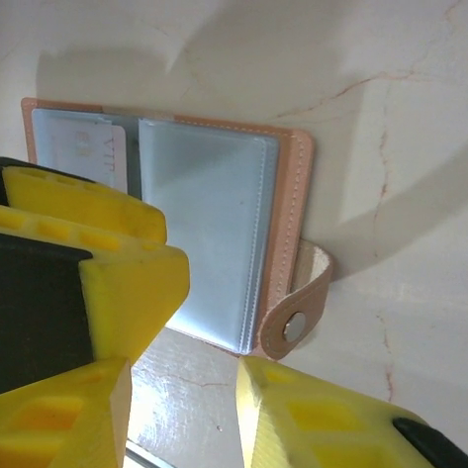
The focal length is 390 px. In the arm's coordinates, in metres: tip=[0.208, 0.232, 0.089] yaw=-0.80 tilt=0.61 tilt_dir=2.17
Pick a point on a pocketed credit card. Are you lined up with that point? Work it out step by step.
Pocketed credit card: pixel (97, 158)
Going straight down, the gripper lands at: (293, 267)
Gap right in the image ≈ -0.097 m
Gap up in the image ≈ 0.033 m
Image right, in the arm's axes = (cos(yaw), sin(yaw)) = (cos(-0.80), sin(-0.80)) = (0.697, -0.717)
Image up, in the arm's axes = (-sin(yaw), cos(yaw)) = (0.717, 0.697)
Move = gap right × image right + gap up × image up = -0.097 × (0.697, -0.717) + 0.033 × (0.717, 0.697) = (-0.044, 0.093) m
New position = tip + move = (0.208, 0.232) + (-0.044, 0.093) = (0.164, 0.325) m
Length of the move = √((-0.044)² + 0.093²) = 0.103 m
Lined up (within 0.02 m)? 0.103 ≥ 0.02, so no
